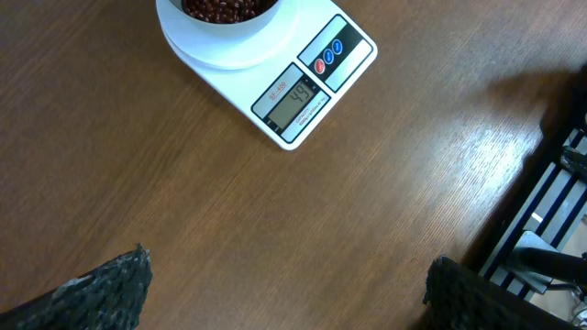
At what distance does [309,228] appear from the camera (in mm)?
317

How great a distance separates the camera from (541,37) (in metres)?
0.351

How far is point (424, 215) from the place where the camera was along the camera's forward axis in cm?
32.5

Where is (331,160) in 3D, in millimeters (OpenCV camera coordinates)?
(41, -5, 324)

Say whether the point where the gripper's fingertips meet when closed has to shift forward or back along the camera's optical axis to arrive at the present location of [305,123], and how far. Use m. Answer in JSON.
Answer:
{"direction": "forward", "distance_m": 0.215}

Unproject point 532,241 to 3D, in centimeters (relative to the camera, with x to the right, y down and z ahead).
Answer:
(24.4, 7.8, 30.2)

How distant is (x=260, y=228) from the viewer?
314 millimetres

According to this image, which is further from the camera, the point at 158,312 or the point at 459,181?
the point at 459,181

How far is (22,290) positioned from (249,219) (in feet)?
0.775

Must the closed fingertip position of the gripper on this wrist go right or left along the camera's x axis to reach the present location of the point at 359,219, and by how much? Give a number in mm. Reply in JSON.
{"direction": "right", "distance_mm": 72}

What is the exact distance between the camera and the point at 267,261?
312 millimetres

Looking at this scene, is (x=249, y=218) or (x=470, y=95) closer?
(x=249, y=218)

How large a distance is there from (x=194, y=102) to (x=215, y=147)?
5.5 centimetres

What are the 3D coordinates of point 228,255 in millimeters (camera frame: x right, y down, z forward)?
(-68, 94, 310)

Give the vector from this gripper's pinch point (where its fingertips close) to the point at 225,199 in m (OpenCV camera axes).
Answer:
(-0.072, 0.002, 0.220)

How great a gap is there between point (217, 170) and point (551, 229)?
0.358m

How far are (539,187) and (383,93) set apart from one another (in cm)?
19.4

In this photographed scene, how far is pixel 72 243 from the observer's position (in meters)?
0.303

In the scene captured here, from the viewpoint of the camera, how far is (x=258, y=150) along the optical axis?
32.1cm

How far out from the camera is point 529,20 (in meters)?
0.352

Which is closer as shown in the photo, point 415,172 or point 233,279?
point 233,279

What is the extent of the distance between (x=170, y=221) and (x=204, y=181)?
54 mm

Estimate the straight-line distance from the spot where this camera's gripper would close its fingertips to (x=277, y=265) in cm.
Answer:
22.9

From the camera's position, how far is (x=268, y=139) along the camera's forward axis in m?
0.323

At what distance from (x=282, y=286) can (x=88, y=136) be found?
0.259 meters
